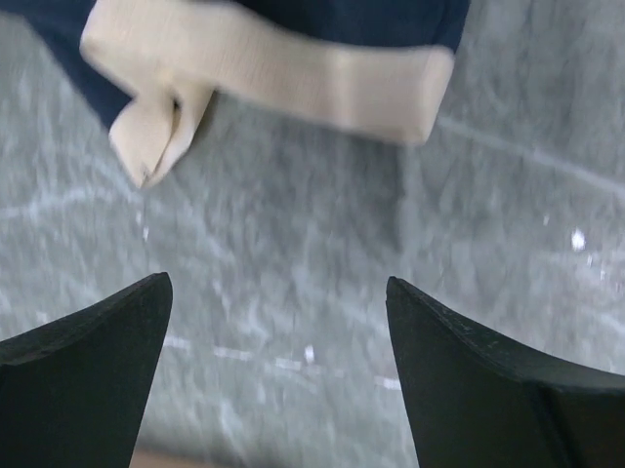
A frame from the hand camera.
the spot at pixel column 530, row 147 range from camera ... 7 inches
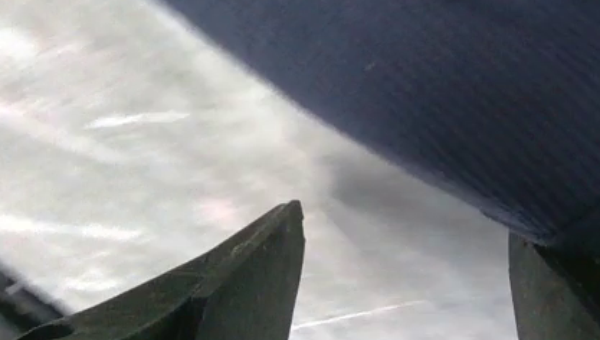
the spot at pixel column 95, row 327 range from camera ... 3 inches
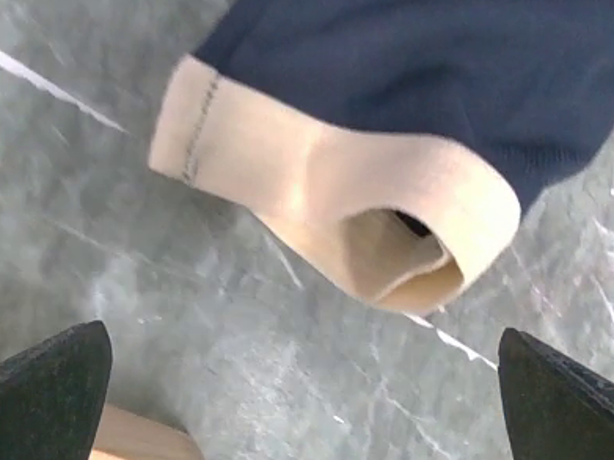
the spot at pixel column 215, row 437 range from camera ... 9 inches
